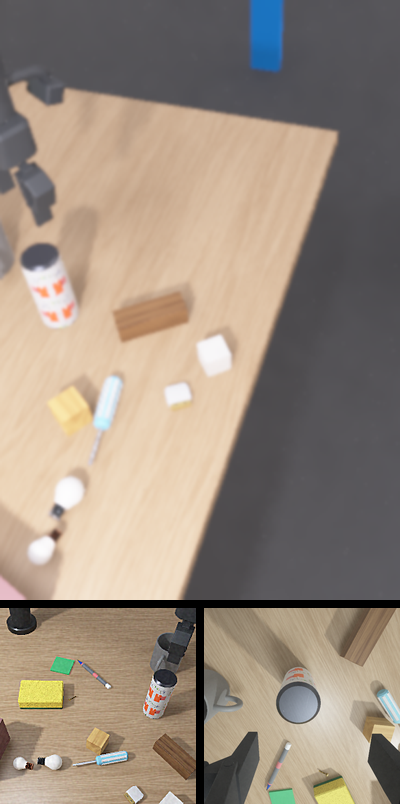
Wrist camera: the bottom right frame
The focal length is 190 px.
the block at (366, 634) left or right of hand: Right.
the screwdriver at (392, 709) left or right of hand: Right.
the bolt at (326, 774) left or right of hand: Right.
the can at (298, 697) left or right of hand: Left.
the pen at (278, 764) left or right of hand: Left.
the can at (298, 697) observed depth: 212 millimeters.
